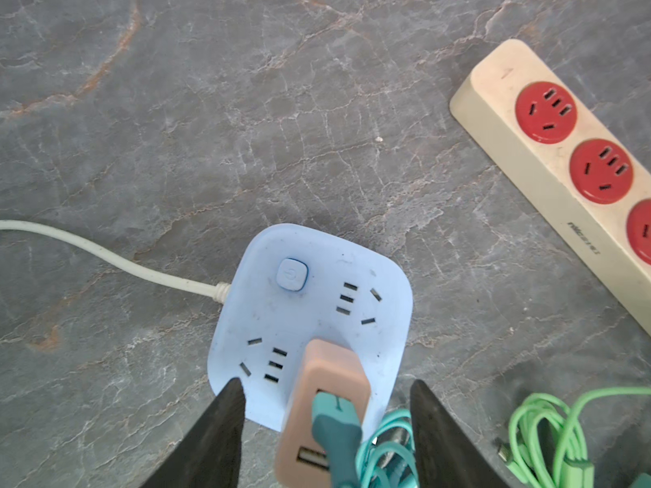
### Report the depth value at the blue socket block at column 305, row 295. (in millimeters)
130 millimeters

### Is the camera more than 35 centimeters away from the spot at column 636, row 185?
No

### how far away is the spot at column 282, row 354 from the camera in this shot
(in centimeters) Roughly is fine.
13 centimeters

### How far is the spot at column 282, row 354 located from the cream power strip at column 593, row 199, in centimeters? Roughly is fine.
19 centimeters

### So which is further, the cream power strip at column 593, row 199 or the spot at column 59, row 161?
The spot at column 59, row 161

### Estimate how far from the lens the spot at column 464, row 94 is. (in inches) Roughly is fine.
7 inches

